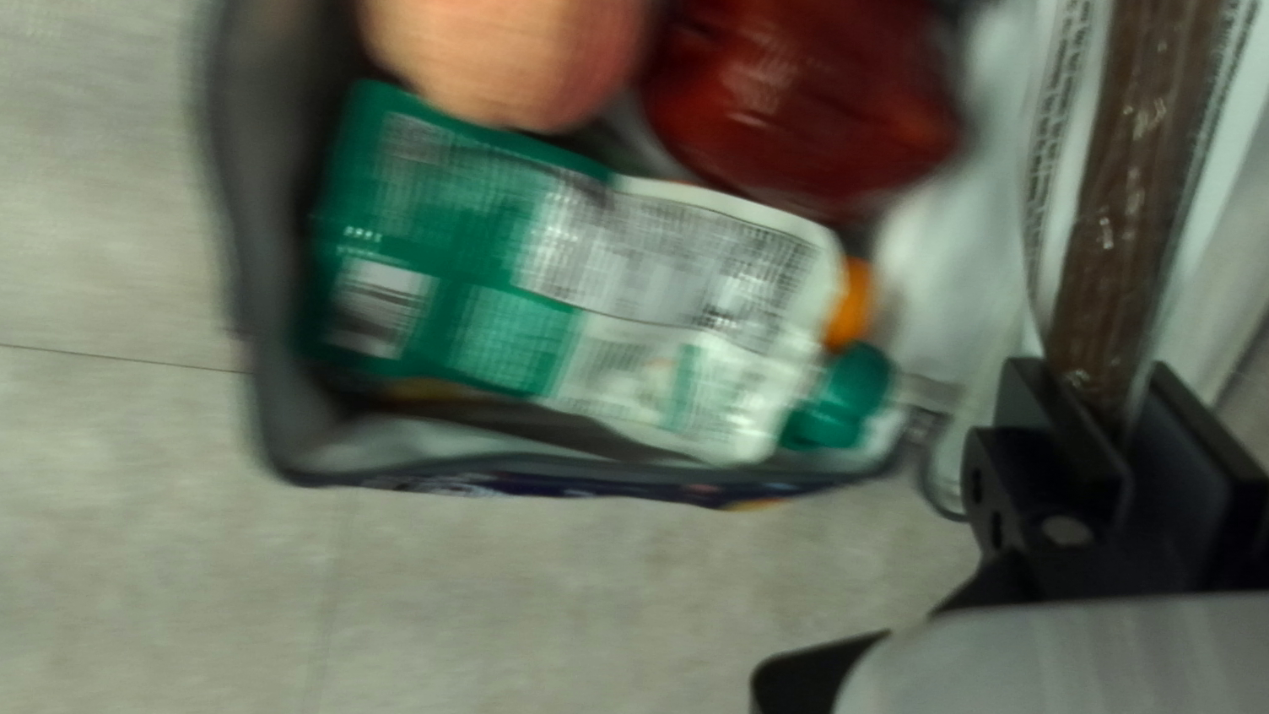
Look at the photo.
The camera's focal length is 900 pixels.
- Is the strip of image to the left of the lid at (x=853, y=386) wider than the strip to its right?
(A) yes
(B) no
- A
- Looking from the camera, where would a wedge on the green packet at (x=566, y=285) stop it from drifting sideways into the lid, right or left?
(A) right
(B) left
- A
